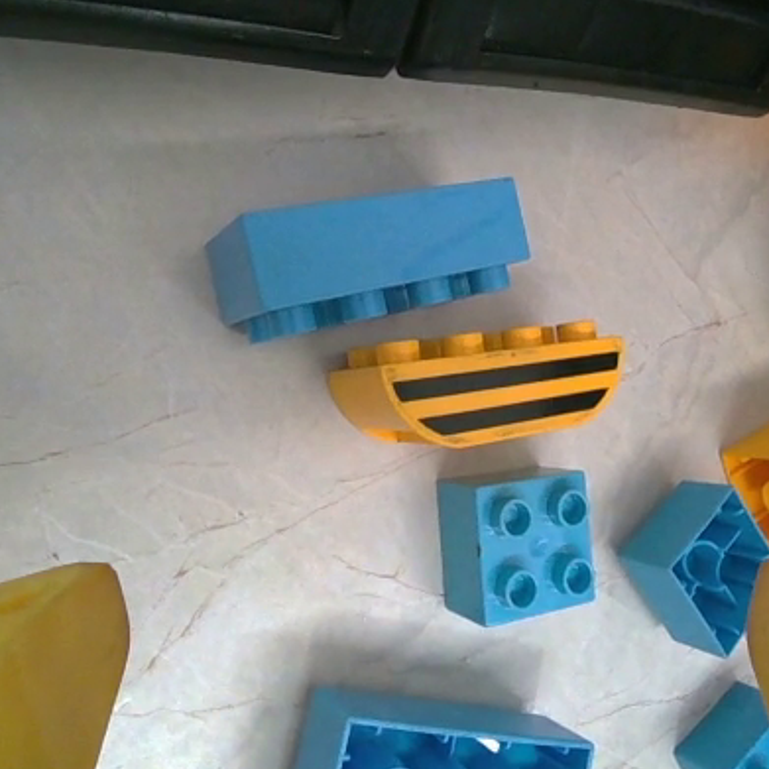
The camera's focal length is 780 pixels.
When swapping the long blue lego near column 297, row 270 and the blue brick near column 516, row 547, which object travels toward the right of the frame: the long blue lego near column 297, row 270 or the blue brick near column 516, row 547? The long blue lego
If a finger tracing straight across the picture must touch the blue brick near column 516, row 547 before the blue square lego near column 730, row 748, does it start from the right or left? Left
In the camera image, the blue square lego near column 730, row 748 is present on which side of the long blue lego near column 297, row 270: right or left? Right
